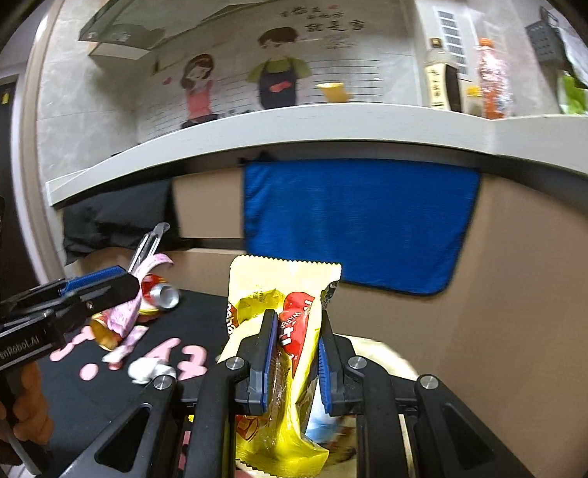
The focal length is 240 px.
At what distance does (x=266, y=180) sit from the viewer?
1.201 ft

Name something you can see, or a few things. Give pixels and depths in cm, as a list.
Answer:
- crumpled white scrap (147, 371): 26.0 cm
- red logo (292, 303): 11.8 cm

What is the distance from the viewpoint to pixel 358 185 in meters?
0.333

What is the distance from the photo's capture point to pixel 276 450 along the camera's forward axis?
0.074m

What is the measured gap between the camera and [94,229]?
0.511 m

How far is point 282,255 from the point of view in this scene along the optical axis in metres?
0.405

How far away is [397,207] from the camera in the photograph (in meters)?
0.327

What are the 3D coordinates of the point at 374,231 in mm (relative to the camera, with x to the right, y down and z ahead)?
(122, -13, 349)

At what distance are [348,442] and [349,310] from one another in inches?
9.70

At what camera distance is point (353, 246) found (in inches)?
14.48

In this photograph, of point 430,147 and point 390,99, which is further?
point 390,99

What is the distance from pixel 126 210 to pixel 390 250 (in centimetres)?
53.3

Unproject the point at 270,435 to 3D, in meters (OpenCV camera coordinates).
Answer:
(-0.010, 0.082, 0.075)

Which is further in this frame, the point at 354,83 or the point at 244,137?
the point at 354,83

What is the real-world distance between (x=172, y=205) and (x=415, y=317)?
1.703 ft

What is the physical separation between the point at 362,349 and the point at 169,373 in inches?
11.39

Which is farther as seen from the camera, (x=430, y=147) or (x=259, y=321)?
(x=430, y=147)

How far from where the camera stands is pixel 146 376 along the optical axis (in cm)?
25.7
